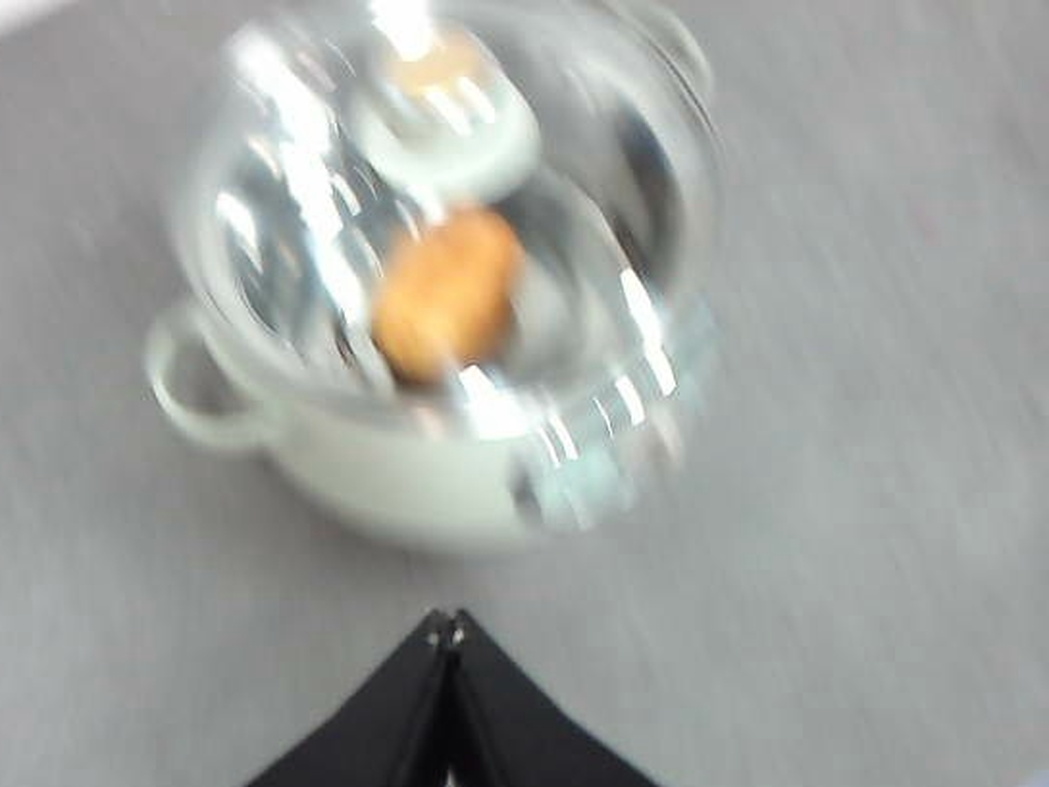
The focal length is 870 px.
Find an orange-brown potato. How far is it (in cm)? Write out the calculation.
Location: (443, 312)
Edge pixels: (382, 284), (511, 305)
Apparent span = √((511 - 382)² + (305 - 284)²) = 131 px
Real span ≈ 6.4 cm
Depth = focal length · real span / apparent span = 870 · 6.4 / 131 = 42.5 cm
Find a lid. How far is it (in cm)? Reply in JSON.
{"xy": [426, 260], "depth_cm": 41.0}
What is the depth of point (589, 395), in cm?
34.0
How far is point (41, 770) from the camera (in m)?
0.43
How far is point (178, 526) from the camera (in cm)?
47.9
